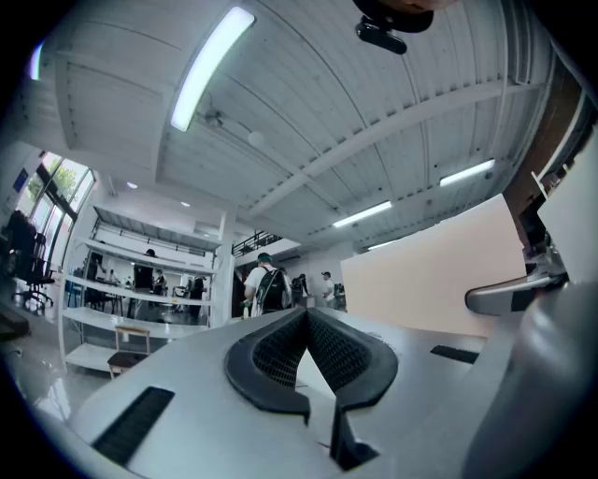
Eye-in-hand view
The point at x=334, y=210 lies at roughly 3.25 m from the camera.
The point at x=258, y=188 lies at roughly 2.45 m from the camera.
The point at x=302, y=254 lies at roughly 5.50 m from the camera.
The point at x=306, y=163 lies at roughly 2.00 m from the camera.
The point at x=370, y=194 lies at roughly 2.69 m from the camera.
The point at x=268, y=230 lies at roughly 3.56 m from the camera.
